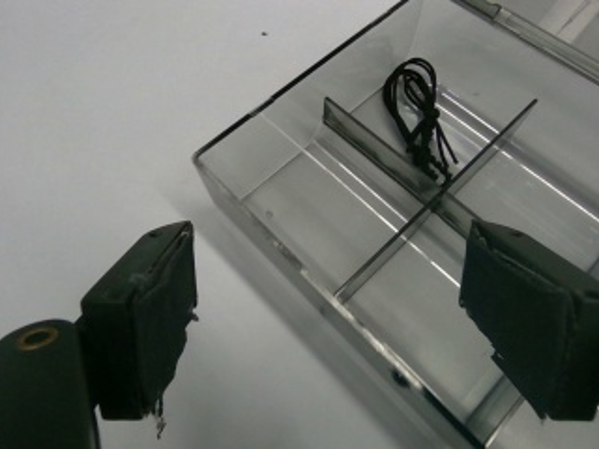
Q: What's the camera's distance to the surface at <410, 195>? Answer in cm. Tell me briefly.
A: About 17.0 centimetres from the camera.
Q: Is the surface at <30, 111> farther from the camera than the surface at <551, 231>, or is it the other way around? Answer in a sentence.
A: The surface at <30, 111> sits farther back.
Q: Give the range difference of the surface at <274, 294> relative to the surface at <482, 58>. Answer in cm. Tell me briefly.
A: -4.3 centimetres.
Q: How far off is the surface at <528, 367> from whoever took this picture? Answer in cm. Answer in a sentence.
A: That's 7.5 centimetres.
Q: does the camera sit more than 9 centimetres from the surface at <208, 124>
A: yes
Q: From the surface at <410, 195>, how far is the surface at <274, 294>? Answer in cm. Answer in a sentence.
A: It comes to 6.9 centimetres.
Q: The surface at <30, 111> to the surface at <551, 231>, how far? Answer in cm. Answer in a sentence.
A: It's about 24.6 centimetres.
